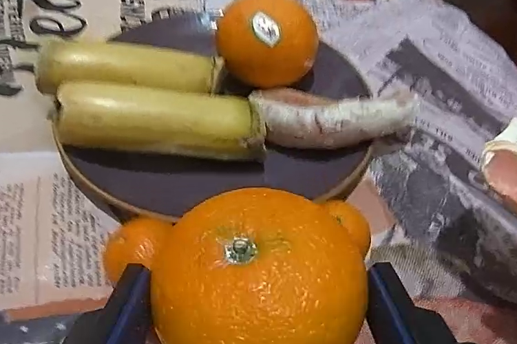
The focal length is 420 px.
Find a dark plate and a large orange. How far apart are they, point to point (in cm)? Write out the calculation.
Dark plate: at (166, 187), depth ≈ 21.2 cm
Large orange: at (258, 298), depth ≈ 9.5 cm
Difference across the image ≈ 5.2 cm
Depth difference = 21.2 - 9.5 = 11.7 cm
Straight-line distance = √(difference across the image² + depth difference²) = √(5.2² + 11.7²) = 12.8 cm
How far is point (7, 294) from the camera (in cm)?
16.0
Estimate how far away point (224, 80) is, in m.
0.263
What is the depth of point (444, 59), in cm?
35.6
